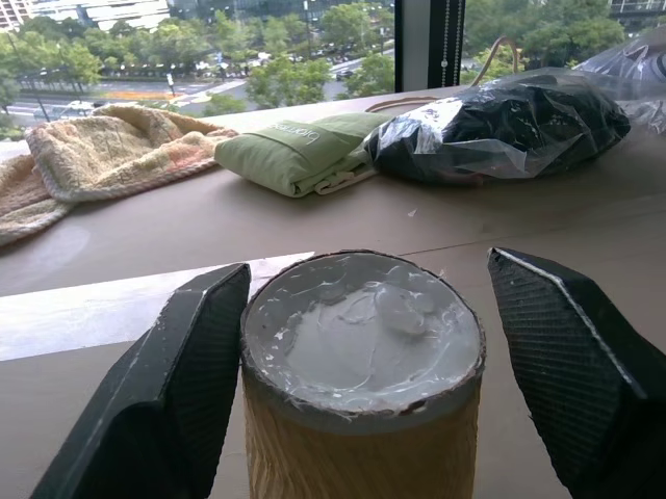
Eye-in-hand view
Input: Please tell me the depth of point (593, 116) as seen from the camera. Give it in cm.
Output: 31 centimetres
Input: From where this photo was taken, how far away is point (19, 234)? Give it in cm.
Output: 32 centimetres
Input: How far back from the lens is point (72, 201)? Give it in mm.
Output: 366 millimetres
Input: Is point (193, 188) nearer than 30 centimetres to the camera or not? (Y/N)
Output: N
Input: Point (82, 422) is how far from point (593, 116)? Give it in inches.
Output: 14 inches
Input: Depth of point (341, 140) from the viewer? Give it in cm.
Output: 35 centimetres
